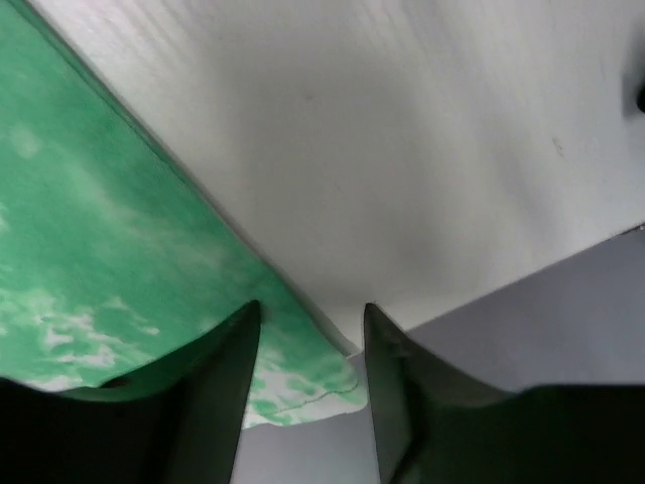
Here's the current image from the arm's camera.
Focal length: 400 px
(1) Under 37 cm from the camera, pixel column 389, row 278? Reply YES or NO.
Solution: YES
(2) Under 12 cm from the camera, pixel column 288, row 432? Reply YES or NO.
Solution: NO
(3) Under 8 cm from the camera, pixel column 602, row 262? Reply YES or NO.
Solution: NO
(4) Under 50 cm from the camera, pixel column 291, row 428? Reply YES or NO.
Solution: YES
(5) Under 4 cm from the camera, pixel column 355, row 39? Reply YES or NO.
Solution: NO
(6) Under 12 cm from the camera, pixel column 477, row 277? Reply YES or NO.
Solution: NO
